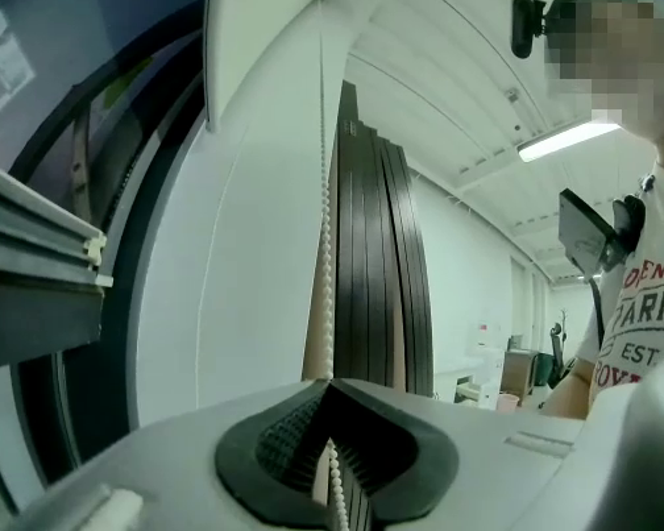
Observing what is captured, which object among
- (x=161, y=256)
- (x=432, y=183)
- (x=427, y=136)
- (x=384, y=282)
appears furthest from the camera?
(x=432, y=183)

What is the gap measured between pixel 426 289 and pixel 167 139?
75.2 centimetres

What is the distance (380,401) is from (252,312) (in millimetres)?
234

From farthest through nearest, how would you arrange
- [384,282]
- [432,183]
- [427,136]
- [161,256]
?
1. [432,183]
2. [427,136]
3. [384,282]
4. [161,256]

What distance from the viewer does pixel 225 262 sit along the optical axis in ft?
0.862

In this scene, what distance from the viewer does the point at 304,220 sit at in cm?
32.7

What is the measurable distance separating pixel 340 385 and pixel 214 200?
0.990 ft

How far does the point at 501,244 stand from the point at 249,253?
4.127 metres

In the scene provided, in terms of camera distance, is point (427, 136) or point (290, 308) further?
point (427, 136)

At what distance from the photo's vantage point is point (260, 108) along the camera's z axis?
13.00 inches

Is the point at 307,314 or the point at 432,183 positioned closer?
the point at 307,314

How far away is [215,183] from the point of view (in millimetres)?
274

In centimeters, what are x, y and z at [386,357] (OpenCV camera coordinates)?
(15.2, 25.0, 49.9)

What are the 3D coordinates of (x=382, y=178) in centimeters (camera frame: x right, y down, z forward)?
(17.3, -29.8, 65.0)

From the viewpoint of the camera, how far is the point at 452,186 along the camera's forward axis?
2.262 m

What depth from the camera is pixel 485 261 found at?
2.569m

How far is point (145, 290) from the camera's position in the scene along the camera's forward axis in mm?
206

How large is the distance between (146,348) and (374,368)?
484 mm

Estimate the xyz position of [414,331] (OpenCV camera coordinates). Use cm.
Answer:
(26.3, 20.5, 58.3)

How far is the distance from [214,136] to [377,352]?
0.594m

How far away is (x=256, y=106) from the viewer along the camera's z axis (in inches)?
12.90

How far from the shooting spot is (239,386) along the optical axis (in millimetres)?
237

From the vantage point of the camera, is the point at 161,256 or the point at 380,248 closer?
the point at 161,256
